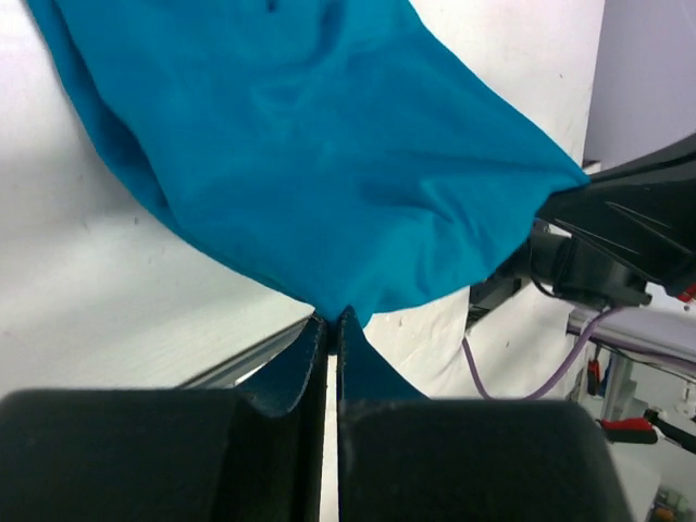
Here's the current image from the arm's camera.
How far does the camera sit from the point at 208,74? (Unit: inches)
The point at 208,74 sits about 8.6 inches away.
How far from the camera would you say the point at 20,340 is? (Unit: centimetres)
Around 19.7 centimetres.
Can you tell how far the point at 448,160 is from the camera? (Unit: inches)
Close to 8.8 inches.
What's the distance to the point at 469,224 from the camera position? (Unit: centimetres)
It's roughly 21.3 centimetres from the lens.
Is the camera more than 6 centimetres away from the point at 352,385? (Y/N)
Y
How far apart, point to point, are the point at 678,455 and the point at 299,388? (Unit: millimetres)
Around 3079 millimetres, point to point.
